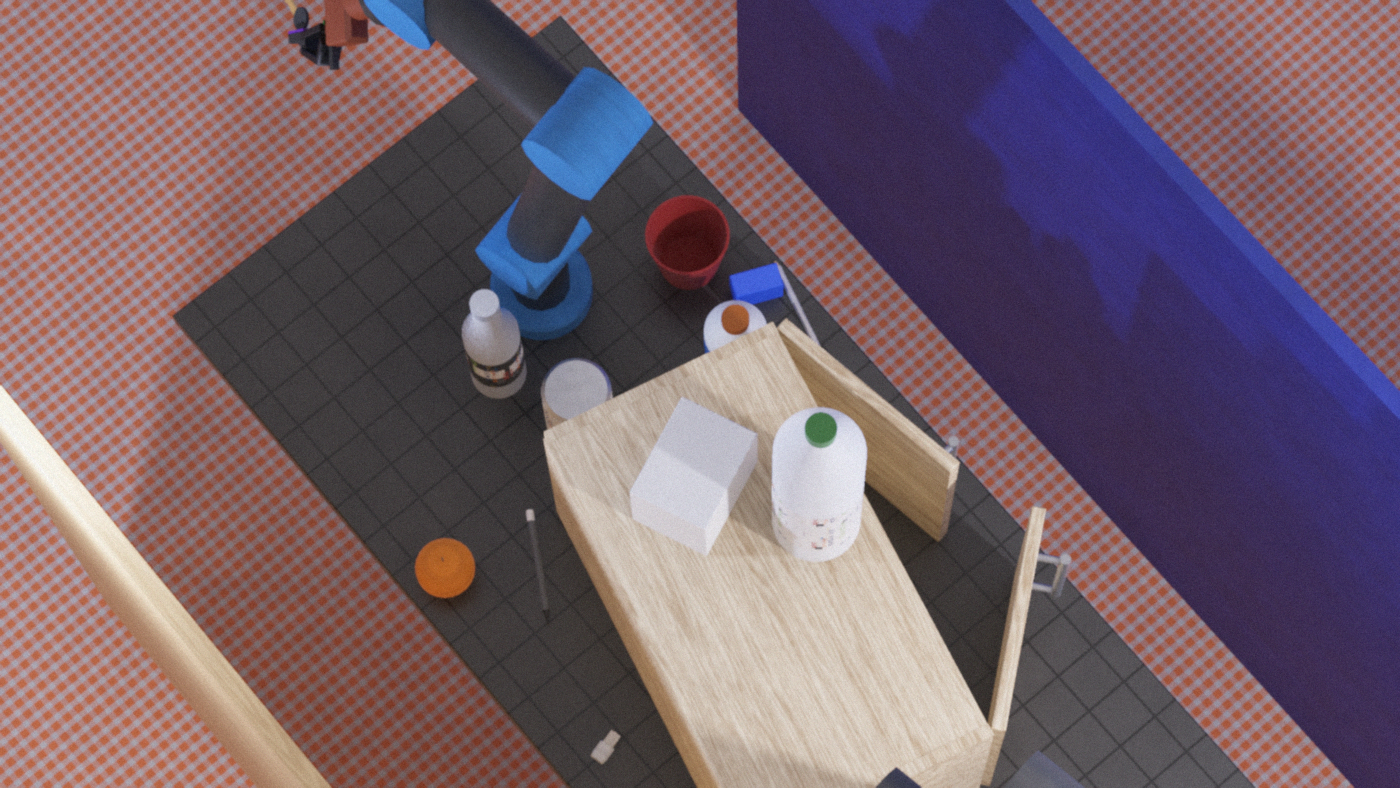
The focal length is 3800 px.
How far does the camera sit from the key seen at (299,15)? Reply in plain English.
Depth: 384 centimeters.
How far is the pen seen at (538,564) away from pixel (909,489)? Reply in plain English.
I'd say 41 centimeters.
Range to the cup seen at (687,240)? Reply in plain English.
Maybe 415 centimeters.
Calculate the distance from the cup seen at (687,240) to the key seen at (299,15). Reply in plain English.
Just about 54 centimeters.
Along the viewing direction, how far away is the pen seen at (538,564)? Reply in plain English.
404 centimeters.
